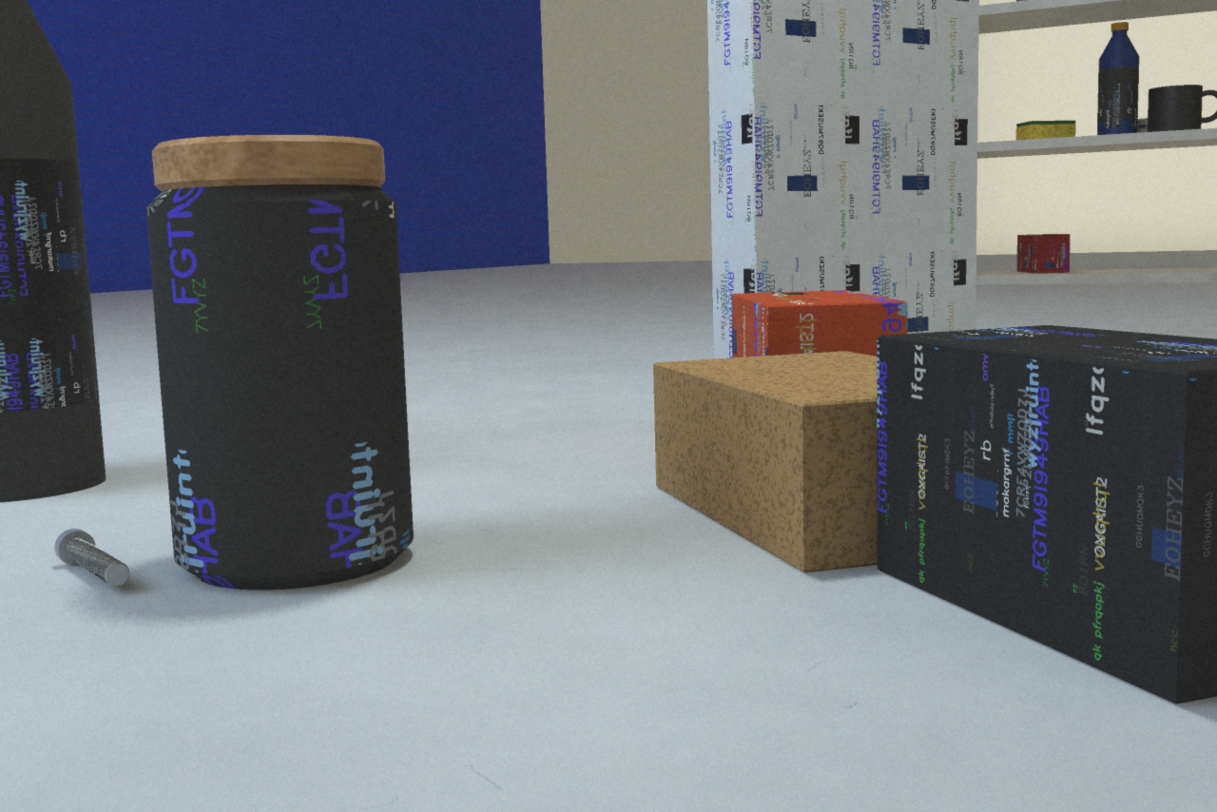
### Quick one: depth of the bolt at (90, 556) in cm? Answer in a sentence.
The bolt at (90, 556) sits about 40.5 centimeters away.

### Quick one: depth of the box at (1059, 491) in cm? Answer in a sentence.
The box at (1059, 491) sits about 30.6 centimeters away.

### Quick one: depth of the jar at (280, 358) in cm? Answer in a sentence.
The jar at (280, 358) sits about 37.6 centimeters away.

### Quick one: depth of the surface at (1163, 533) in cm? Answer in a sentence.
The surface at (1163, 533) sits about 27.5 centimeters away.

